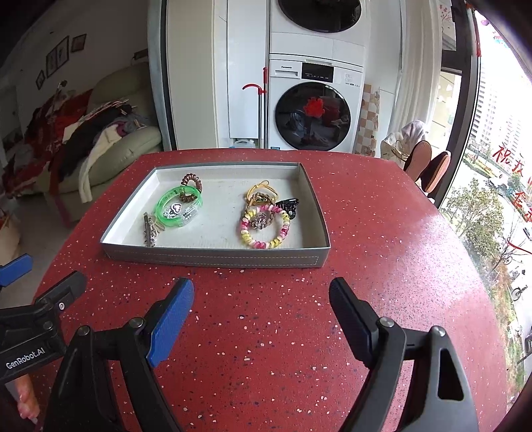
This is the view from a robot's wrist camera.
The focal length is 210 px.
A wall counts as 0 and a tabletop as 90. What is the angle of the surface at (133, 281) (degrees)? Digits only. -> 90
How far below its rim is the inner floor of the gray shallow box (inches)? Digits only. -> 1.3
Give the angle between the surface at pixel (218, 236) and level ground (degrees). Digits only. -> 1
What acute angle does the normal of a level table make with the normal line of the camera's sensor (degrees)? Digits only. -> 50
